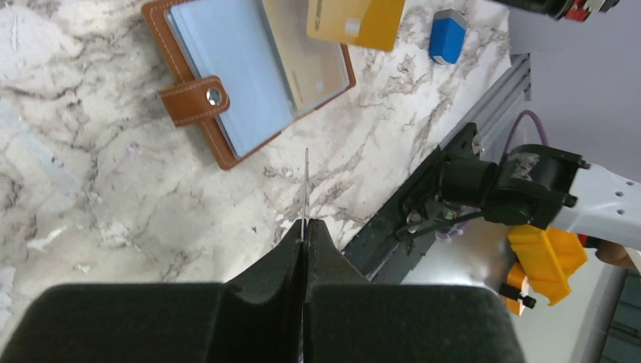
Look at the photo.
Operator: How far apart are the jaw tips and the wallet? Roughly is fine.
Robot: Around 96 mm
